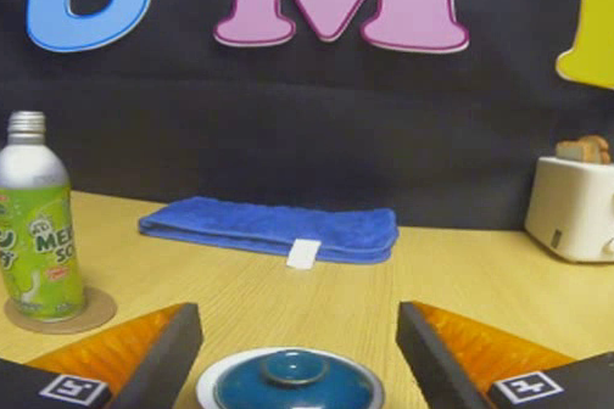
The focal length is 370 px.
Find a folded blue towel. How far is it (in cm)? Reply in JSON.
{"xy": [271, 224], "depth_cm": 50.5}
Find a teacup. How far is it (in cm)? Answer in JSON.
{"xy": [290, 392], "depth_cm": 12.5}
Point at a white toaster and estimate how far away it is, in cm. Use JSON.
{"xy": [589, 207], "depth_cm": 35.1}
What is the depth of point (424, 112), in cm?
49.9
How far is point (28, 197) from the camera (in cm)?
18.6
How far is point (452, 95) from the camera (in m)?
0.481
